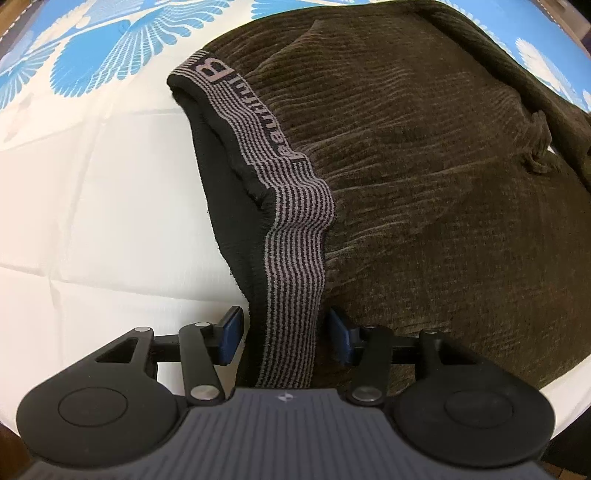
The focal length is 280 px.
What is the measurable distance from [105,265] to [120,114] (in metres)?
0.149

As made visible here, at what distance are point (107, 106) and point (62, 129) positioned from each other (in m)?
0.065

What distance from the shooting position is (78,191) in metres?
0.199

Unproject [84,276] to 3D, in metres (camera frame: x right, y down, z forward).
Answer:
(-0.171, 0.023, 0.186)

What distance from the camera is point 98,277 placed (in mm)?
186

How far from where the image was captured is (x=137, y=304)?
7.24 inches

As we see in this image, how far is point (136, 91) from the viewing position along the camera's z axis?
22.0 cm

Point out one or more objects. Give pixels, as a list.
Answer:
- striped waistband (291,258)
- pants (424,185)
- sheet (92,220)

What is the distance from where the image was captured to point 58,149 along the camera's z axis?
8.13 inches

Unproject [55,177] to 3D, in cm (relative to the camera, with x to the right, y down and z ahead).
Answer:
(-23.7, -7.1, 20.1)

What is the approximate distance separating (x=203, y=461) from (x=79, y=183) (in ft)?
0.853

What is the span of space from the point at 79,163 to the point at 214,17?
23.5 centimetres

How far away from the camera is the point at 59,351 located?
171mm

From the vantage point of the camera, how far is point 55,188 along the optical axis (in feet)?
0.652

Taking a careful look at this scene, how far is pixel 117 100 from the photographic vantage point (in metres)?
0.218
